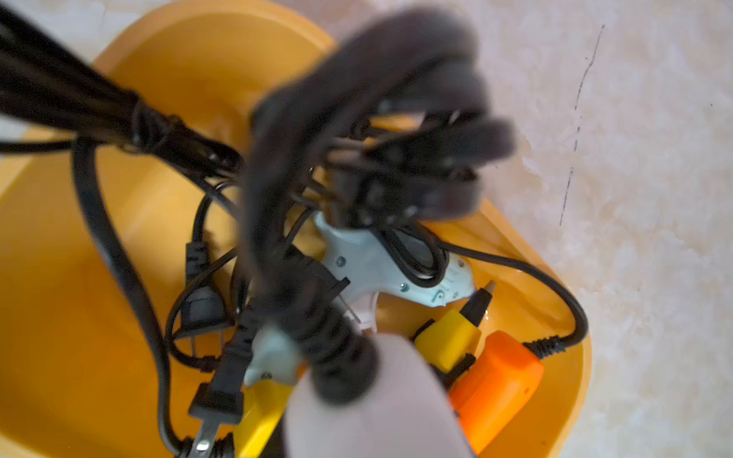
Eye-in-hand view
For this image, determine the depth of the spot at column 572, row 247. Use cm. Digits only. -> 23.3
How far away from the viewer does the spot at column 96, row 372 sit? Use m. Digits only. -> 0.125
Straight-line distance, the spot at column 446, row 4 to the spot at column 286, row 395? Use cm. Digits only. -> 23.2
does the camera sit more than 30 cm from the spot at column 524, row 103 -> no
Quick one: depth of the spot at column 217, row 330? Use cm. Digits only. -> 15.0
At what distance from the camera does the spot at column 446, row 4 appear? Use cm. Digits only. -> 19.2
